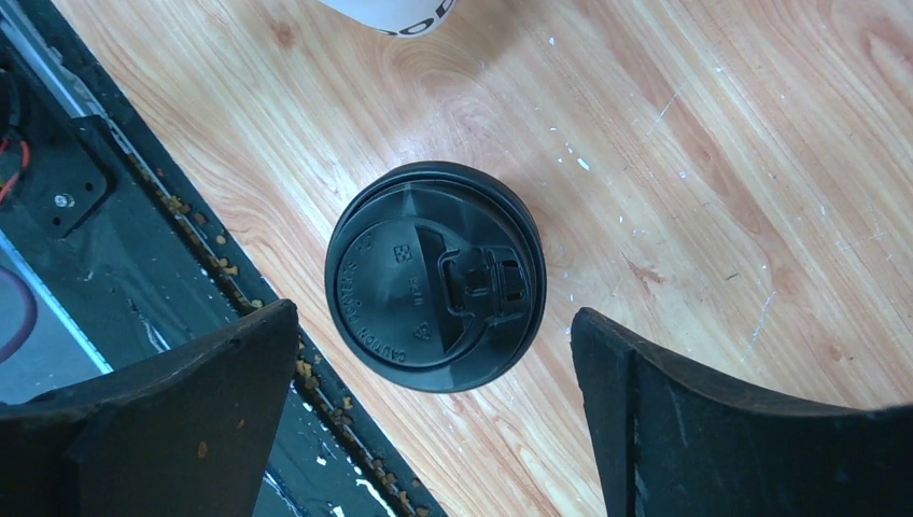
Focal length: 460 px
Query: How much is the distance from the cup located at [391, 24] to the black lid located at [435, 261]? In metres, please.
Result: 0.132 meters
Query: Determine the physical width of the black lid. In metres, please.
Result: 0.084 meters
Query: What's farther from the viewpoint: the black lid or the cup located at [391, 24]?
Result: the cup
